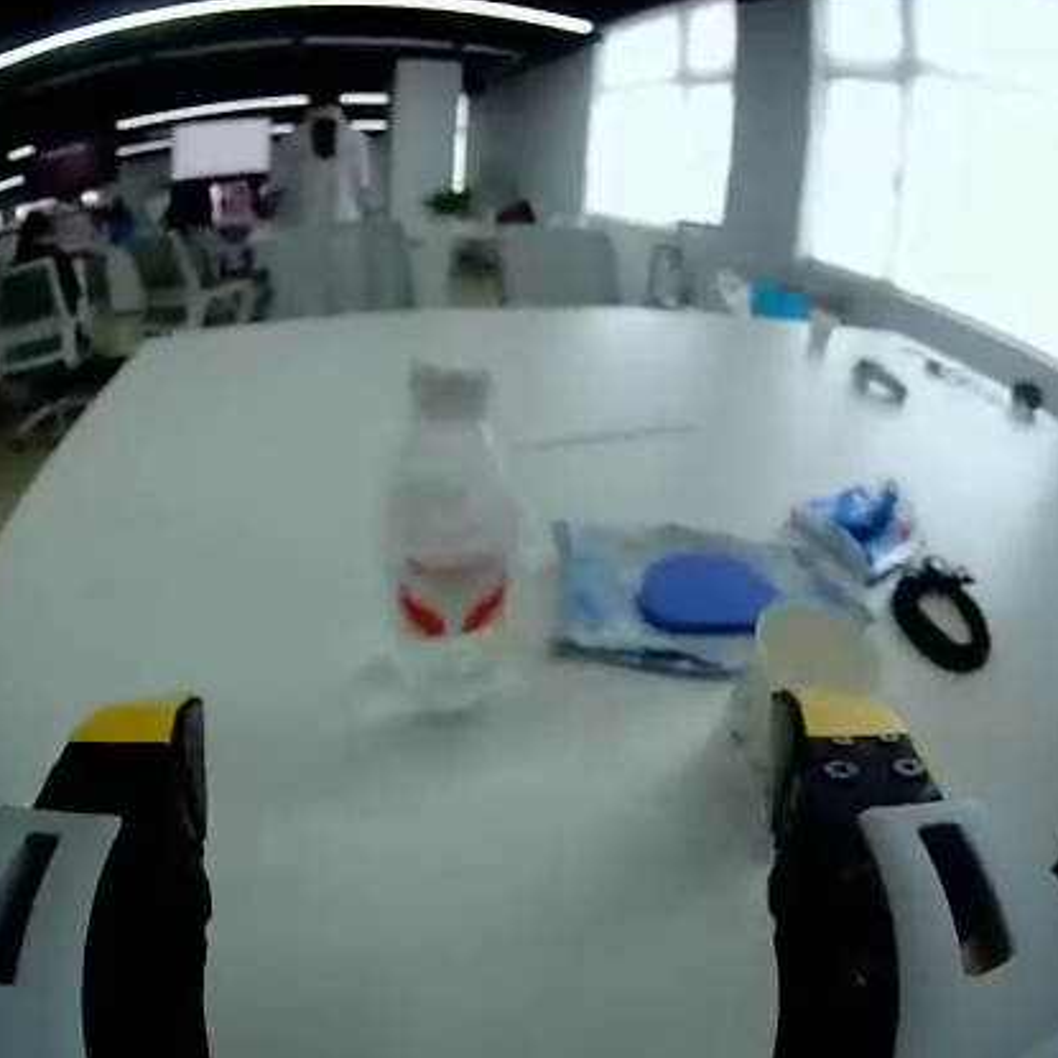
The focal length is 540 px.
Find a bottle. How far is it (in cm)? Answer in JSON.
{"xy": [452, 508], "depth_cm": 19.8}
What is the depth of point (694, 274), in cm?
175.7
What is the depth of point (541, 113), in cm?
436.0
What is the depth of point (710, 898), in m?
0.162
